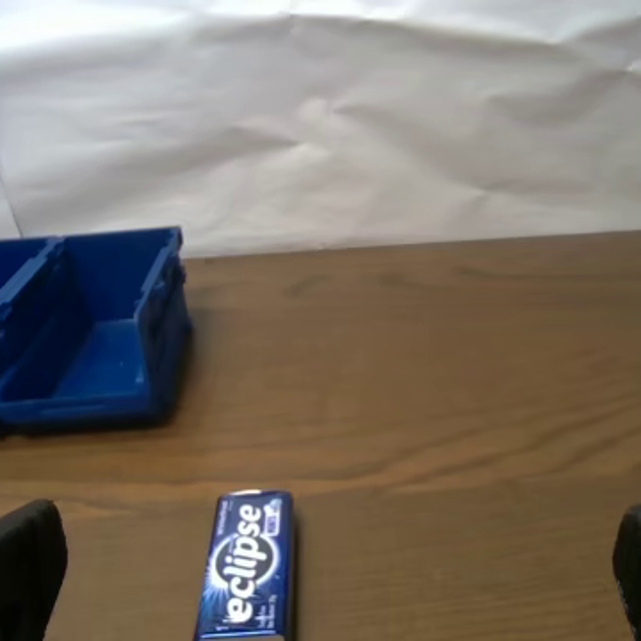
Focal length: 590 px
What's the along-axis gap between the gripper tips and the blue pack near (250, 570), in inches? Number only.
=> 4.0
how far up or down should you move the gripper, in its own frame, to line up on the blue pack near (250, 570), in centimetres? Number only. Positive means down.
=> +14.3
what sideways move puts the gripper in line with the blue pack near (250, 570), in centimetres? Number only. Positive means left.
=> +4.3
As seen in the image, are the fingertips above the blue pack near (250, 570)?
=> yes
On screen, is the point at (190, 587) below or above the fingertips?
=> below
